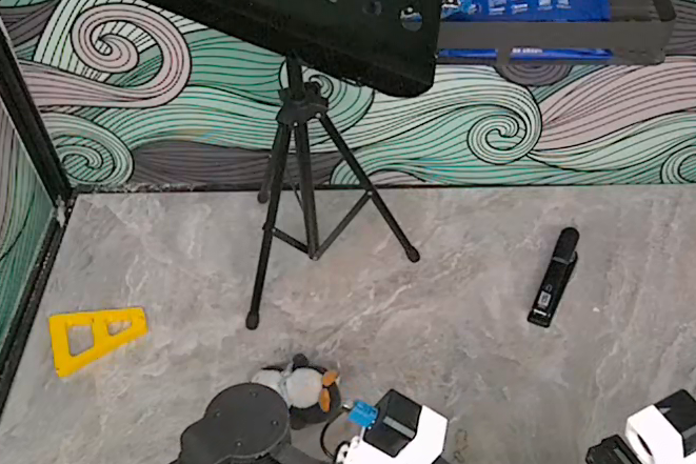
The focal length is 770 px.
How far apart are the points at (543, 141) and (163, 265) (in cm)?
61.7
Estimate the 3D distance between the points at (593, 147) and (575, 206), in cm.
9.9
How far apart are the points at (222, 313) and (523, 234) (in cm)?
46.7
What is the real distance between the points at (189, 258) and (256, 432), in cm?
68.4
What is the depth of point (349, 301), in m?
1.096
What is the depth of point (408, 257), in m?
1.133
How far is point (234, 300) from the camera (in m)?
1.096
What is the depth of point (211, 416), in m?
0.503
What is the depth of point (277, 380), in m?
0.938
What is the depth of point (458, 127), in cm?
119.1
